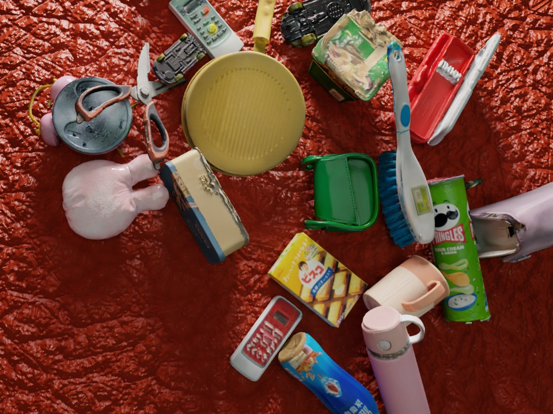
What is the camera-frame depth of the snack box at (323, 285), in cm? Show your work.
Edges: (282, 251), (352, 307)
True size across the line of sight ≈ 14.4 cm
Size in pixels = √((352 − 282)² + (307 − 251)²) = 90 px
Focal length ≈ 530 px
Depth = focal length × true size / size in pixels = 530 × 14.4 / 90 = 84.8 cm
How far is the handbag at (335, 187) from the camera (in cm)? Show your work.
Edges: (340, 153), (340, 231)
True size across the line of sight ≈ 12.6 cm
Size in pixels = 231 − 153 = 78 px
Depth = focal length × true size / size in pixels = 530 × 12.6 / 78 = 85.6 cm
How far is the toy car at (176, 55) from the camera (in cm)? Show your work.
Edges: (157, 78), (198, 41)
True size across the line of sight ≈ 8.7 cm
Size in pixels = √((198 − 157)² + (78 − 41)²) = 55 px
Depth = focal length × true size / size in pixels = 530 × 8.7 / 55 = 83.8 cm
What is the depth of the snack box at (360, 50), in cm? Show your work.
Edges: (385, 26), (326, 89)
True size across the line of sight ≈ 14.0 cm
Size in pixels = √((385 − 326)² + (89 − 26)²) = 86 px
Depth = focal length × true size / size in pixels = 530 × 14.0 / 86 = 86.3 cm
